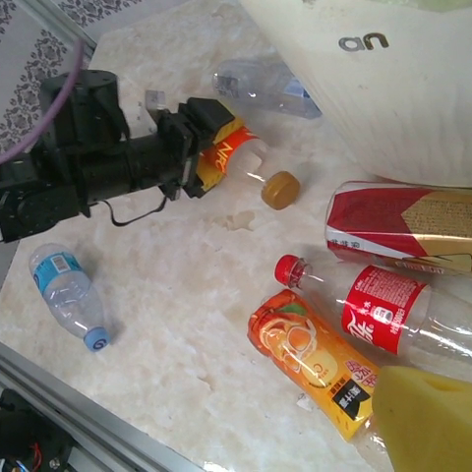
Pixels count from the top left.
Q1. Would the brown cap at (281, 191) have to shift left in the image to move horizontally toward the label at (382, 297)?
A1. no

Q2. Which horizontal direction in the image must a gripper holding the label at (382, 297) go to deliver it to the brown cap at (281, 191), left or right?
A2. left

